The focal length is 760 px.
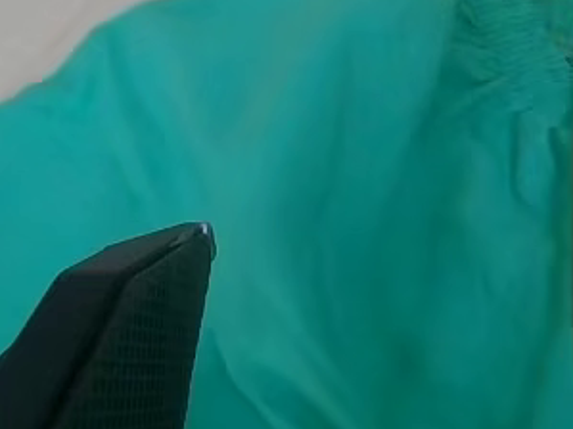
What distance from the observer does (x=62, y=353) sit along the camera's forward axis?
71mm

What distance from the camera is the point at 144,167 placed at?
23.5 cm

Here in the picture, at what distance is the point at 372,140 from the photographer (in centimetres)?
20.7

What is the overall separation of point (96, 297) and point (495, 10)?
0.211m

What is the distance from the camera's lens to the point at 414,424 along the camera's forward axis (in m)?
0.178

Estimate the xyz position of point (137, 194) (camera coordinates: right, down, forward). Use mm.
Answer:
(-43, -6, 233)

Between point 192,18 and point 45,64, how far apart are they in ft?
0.208

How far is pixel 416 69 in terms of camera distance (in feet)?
0.711

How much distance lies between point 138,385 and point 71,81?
0.684 ft

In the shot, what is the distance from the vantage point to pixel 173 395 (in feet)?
0.305

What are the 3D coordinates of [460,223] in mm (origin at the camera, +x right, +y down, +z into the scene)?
(50, 3, 210)

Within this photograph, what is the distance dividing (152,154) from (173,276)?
0.146m

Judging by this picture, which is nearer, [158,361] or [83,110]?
[158,361]

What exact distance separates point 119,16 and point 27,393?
0.762 ft

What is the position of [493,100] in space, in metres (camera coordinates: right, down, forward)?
(0.067, -0.037, 0.236)

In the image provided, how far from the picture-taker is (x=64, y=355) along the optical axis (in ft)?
0.233

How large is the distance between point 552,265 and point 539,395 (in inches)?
1.52

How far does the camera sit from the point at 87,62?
27.3 cm

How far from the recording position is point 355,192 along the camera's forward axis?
201 millimetres
